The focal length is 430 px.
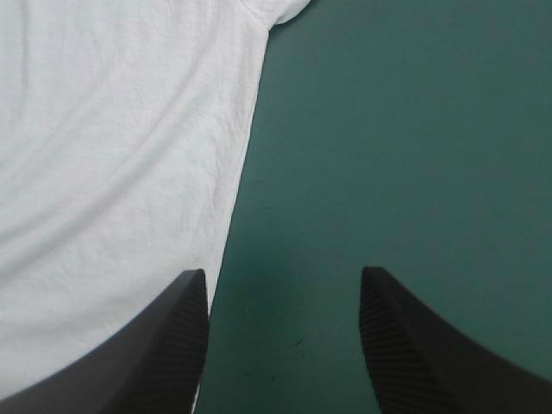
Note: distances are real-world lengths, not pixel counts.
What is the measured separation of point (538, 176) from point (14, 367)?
43.5 cm

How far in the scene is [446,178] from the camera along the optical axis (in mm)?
356

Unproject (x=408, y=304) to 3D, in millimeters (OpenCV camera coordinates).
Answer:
(30, 26, 95)

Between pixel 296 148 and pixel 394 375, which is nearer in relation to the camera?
pixel 394 375

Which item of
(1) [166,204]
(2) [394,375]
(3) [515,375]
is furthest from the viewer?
(1) [166,204]

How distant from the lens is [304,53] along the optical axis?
0.367m

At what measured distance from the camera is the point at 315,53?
0.368 meters

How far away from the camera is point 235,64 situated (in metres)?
0.357

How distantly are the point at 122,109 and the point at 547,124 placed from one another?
35.7 centimetres

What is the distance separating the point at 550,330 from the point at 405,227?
0.139m

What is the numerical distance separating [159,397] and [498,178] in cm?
35.1

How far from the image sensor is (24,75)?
0.344 meters

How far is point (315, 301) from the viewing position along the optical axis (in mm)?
334

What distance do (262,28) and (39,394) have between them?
34.3 cm

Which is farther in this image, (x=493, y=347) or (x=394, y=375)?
(x=493, y=347)

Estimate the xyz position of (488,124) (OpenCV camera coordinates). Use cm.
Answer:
(18.2, -5.3, 36.6)

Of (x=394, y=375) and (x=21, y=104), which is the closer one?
(x=394, y=375)

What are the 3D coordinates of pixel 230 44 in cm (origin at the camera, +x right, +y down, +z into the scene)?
(-3.7, -12.0, 36.0)

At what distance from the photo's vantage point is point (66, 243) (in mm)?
326

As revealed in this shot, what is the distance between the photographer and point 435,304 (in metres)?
0.339

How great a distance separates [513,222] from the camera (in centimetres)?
35.4

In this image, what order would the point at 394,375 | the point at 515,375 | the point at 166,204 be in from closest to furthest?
the point at 515,375 → the point at 394,375 → the point at 166,204

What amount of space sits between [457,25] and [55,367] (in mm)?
427
